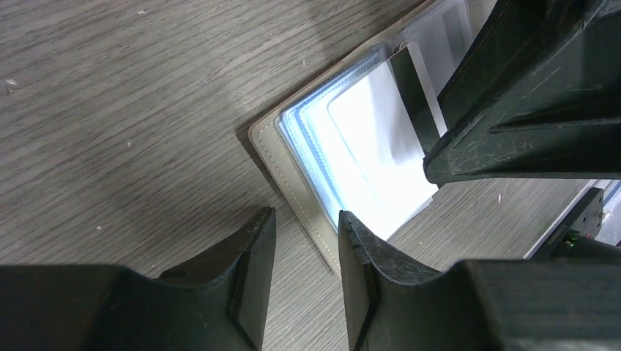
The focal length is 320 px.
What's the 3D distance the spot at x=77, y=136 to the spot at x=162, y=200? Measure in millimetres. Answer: 36 millimetres.
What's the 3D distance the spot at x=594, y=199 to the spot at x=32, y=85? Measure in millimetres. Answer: 496 millimetres.
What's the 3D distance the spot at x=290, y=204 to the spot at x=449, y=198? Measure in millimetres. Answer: 132 millimetres.
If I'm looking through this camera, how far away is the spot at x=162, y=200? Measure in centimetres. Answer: 12.4 centimetres.
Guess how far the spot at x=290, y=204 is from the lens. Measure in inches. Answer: 6.0 inches.
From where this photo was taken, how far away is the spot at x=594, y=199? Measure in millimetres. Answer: 363 millimetres.
